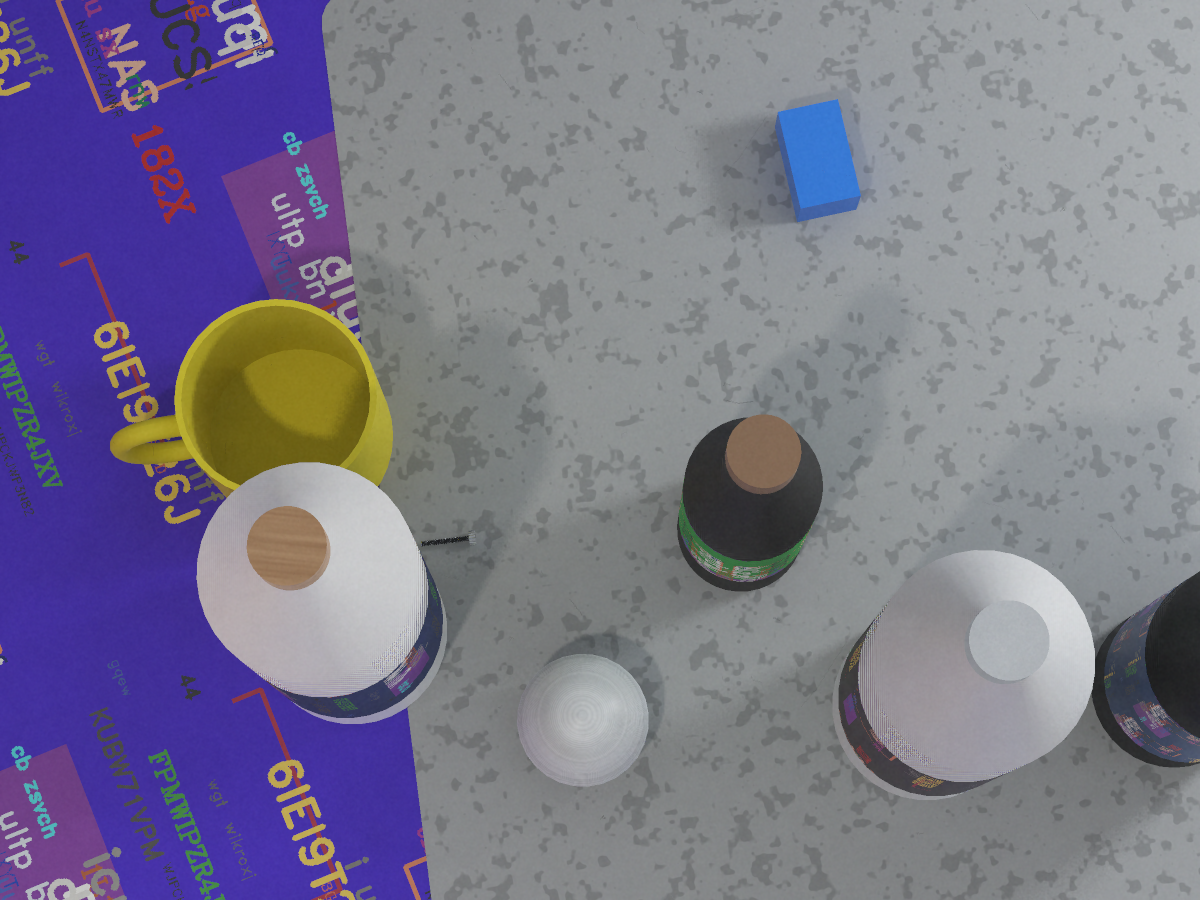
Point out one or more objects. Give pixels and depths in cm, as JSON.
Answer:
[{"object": "block", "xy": [817, 160], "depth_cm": 147.9}, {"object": "bolt", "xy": [451, 540], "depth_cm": 147.4}]

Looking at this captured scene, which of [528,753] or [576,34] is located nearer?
[528,753]

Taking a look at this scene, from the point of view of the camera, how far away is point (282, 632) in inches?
47.59

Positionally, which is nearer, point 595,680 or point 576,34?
point 595,680

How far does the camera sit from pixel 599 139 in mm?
1510

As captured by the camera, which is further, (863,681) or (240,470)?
(240,470)

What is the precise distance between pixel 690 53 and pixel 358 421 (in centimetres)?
24.2

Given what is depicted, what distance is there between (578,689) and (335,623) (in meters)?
0.224

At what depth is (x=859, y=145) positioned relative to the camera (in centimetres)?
150.9

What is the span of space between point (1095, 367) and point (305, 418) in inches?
14.88

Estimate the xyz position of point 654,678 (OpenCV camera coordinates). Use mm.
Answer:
(26, 108, 1468)

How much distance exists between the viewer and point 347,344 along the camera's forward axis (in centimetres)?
141.6

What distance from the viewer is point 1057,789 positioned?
1459 millimetres

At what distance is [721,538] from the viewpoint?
1.333m

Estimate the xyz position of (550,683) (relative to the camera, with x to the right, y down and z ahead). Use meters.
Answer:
(-0.022, 0.106, 1.415)

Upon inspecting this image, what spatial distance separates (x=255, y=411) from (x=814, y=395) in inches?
10.49

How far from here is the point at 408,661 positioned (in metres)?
1.332

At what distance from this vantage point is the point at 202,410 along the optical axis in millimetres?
1452
